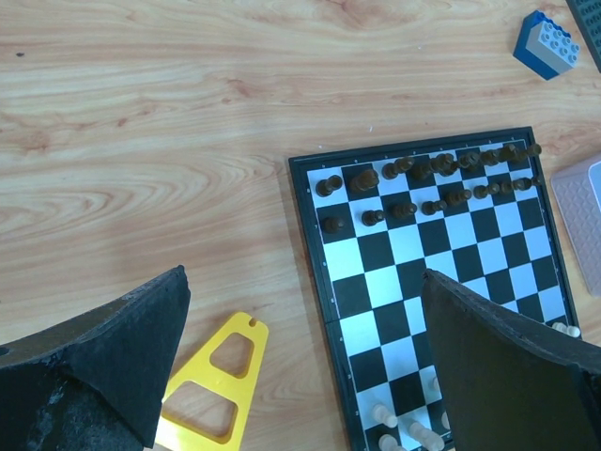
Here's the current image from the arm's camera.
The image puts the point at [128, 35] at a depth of 37 cm.
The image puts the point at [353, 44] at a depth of 44 cm.
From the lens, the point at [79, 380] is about 8 cm away.
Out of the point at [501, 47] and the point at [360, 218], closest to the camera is the point at [360, 218].
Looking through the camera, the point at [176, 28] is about 39 cm away.
